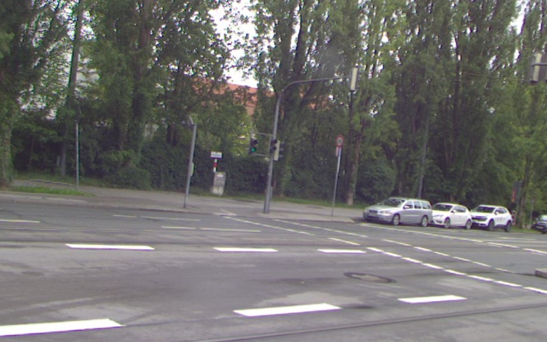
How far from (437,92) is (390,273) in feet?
117

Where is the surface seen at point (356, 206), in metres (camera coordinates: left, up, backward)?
(-5.59, -2.27, -41.91)

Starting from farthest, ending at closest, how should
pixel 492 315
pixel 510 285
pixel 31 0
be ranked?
pixel 31 0 → pixel 510 285 → pixel 492 315

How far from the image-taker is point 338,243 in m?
15.8

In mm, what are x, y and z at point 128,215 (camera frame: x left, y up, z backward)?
(4104, -1223, -17826)

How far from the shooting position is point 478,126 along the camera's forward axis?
5056 centimetres

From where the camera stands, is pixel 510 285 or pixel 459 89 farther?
pixel 459 89

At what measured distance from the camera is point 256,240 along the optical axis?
14018 millimetres

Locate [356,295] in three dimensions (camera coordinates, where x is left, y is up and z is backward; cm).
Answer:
(-118, -169, -881)

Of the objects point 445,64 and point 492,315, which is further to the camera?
point 445,64

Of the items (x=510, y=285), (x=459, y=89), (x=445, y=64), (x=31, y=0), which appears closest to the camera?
(x=510, y=285)

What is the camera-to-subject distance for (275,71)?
36193 mm

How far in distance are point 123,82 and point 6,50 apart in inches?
413

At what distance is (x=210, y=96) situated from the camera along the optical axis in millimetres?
34517

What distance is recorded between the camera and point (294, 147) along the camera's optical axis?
4441 cm

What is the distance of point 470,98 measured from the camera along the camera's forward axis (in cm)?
4942

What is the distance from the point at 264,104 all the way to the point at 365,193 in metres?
10.7

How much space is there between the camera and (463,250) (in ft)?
61.5

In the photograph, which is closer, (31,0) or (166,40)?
(31,0)

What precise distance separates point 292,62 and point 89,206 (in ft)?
60.9

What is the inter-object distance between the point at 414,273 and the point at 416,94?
34.2 meters

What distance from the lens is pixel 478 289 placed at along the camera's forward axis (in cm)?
1085

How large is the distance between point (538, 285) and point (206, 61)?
24.1 m
